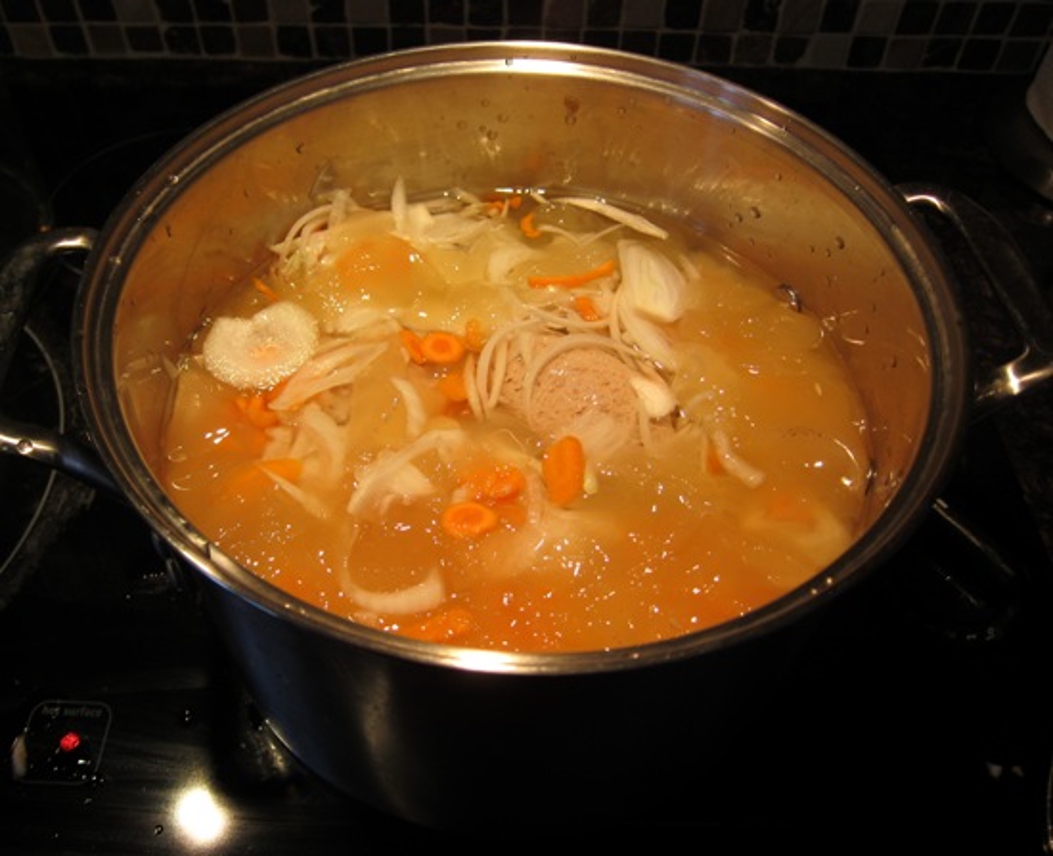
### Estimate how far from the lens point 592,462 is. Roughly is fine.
19 in

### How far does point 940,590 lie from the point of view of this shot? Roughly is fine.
20 in

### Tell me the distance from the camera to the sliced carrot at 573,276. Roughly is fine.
22 in

